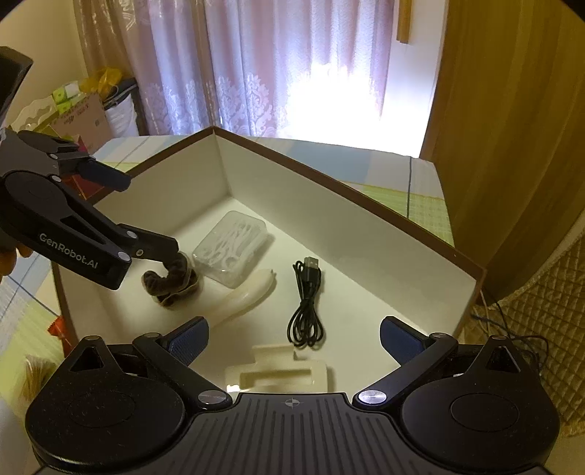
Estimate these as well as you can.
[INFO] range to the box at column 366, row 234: 23.3cm
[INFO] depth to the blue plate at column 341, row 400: not visible
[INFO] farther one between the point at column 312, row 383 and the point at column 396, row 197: the point at column 396, row 197
